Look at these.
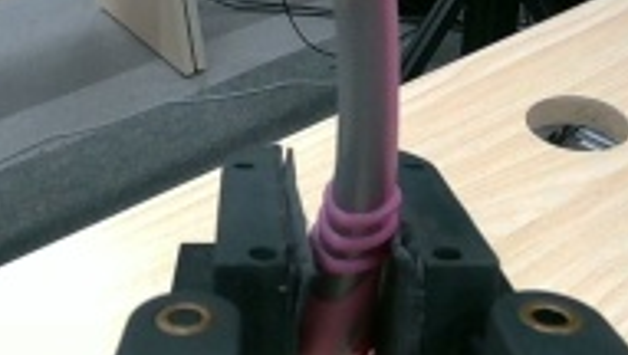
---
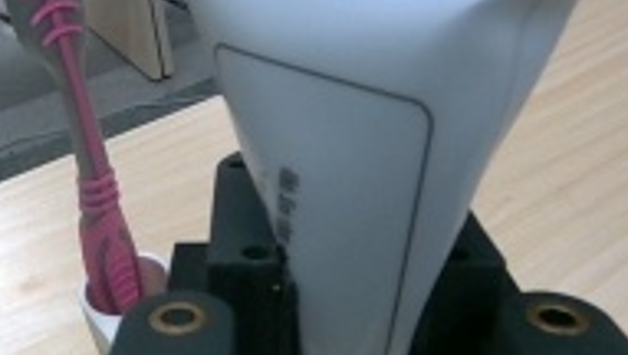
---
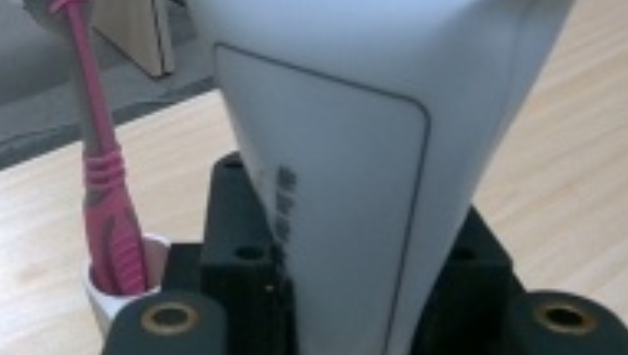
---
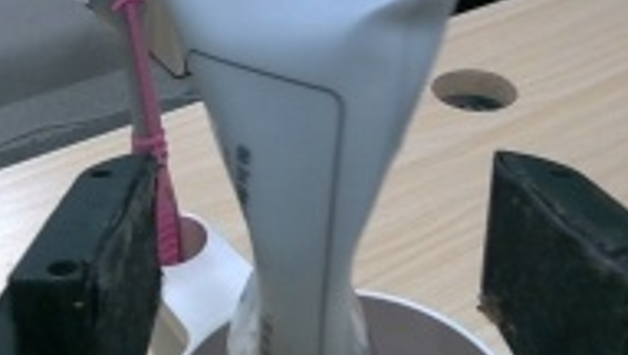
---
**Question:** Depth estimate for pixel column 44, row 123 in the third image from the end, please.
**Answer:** 163 cm.

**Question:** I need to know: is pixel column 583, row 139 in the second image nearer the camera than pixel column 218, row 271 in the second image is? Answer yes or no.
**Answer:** No.

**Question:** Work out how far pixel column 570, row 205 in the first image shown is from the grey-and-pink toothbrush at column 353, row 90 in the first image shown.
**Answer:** 27 cm.

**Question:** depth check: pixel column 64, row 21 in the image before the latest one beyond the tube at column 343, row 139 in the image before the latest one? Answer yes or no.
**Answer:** Yes.

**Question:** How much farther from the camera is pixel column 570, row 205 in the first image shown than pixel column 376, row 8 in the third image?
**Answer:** 26 cm.

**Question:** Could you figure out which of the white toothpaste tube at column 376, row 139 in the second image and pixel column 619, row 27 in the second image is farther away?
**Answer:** Pixel column 619, row 27 in the second image.

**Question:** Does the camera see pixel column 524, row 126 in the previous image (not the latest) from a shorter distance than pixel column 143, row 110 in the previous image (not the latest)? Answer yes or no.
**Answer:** Yes.

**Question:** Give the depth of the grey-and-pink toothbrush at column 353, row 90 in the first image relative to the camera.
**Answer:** 8 cm.

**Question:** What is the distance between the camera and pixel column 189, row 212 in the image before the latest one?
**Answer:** 33 cm.

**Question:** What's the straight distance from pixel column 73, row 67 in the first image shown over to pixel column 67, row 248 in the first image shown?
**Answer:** 160 cm.

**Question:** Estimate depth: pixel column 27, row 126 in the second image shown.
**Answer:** 162 cm.

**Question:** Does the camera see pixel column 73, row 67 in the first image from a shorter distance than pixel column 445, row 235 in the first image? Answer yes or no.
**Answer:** No.

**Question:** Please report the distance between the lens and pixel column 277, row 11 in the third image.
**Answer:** 7 cm.

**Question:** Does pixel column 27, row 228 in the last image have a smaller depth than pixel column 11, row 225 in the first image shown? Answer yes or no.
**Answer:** Yes.

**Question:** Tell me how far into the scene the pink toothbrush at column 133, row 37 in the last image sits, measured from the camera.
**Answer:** 14 cm.

